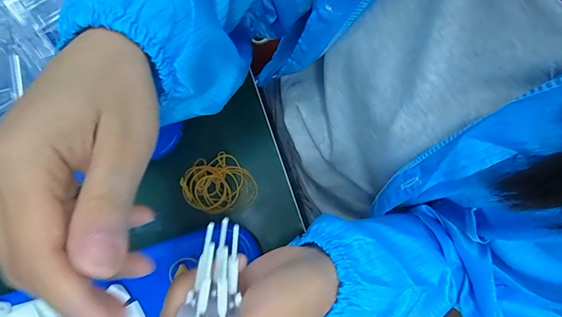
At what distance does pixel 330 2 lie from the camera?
27.3 centimetres

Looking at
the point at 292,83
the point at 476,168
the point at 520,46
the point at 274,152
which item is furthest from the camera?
the point at 292,83

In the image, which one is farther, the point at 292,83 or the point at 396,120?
the point at 292,83

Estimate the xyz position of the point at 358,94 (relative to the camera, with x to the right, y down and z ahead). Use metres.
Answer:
(0.068, -0.056, 0.316)

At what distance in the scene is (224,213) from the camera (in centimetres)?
35.4

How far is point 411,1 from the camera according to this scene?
24.1 cm

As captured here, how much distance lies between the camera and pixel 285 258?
23.6cm

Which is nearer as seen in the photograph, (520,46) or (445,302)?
(520,46)

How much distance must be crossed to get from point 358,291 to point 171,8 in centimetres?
19.4

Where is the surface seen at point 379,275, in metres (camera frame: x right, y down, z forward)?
(0.062, 0.074, 0.228)

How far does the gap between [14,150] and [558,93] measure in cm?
23.9

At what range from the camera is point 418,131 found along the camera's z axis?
26.4 centimetres

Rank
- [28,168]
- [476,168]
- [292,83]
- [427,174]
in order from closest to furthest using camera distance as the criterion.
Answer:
[28,168], [476,168], [427,174], [292,83]

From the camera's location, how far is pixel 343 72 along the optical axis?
324 mm

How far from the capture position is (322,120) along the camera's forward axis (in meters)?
0.413

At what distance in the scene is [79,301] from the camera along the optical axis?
0.422 feet

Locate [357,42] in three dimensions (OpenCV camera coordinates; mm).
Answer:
(62, -94, 290)

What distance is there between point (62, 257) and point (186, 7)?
135mm

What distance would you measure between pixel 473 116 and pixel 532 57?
0.167 feet

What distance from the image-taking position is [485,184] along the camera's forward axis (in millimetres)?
232

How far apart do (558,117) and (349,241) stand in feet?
0.444

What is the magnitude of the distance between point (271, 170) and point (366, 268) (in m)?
0.170

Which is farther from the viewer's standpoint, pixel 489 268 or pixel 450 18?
pixel 489 268
